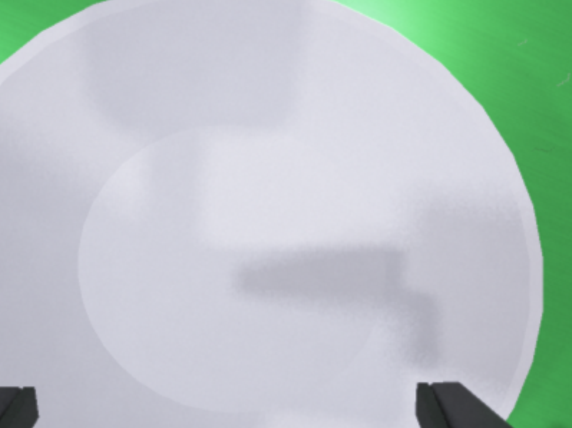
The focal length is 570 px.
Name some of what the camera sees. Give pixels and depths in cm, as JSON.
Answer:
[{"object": "plate", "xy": [225, 256], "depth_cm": 15.7}]

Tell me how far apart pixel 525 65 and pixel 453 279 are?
5.8 centimetres

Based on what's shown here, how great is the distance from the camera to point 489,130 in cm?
12.7

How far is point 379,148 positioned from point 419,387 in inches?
2.30

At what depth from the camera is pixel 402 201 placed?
0.148 m

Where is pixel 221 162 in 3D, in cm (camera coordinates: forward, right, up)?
(14.9, -1.7, 1.4)

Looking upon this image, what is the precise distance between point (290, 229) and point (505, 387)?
66mm

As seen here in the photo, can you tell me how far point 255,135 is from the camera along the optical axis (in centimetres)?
14.7

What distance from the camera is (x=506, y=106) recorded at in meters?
0.149

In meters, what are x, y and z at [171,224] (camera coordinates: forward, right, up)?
(0.154, -0.031, -0.003)

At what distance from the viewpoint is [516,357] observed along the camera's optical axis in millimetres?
144

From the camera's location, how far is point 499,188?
13.2cm

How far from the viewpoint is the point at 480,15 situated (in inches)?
5.61

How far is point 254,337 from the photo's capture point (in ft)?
0.538
